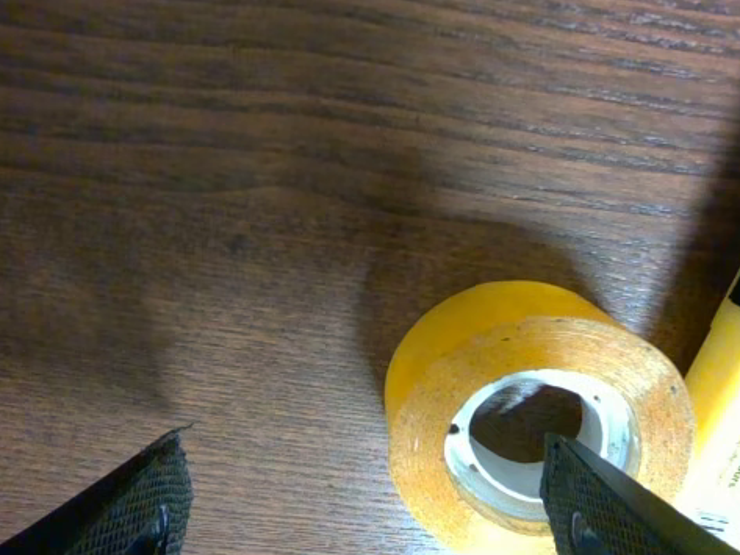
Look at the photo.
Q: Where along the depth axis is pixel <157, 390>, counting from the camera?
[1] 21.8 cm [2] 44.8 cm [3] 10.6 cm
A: 3
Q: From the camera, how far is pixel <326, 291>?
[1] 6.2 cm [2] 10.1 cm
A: 2
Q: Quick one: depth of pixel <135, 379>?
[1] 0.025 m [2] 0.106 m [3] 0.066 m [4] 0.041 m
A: 2
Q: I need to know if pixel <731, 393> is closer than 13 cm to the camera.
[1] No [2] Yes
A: 2
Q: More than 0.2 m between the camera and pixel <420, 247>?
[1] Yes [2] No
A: 2
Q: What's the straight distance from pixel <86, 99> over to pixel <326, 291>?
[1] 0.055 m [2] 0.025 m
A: 1
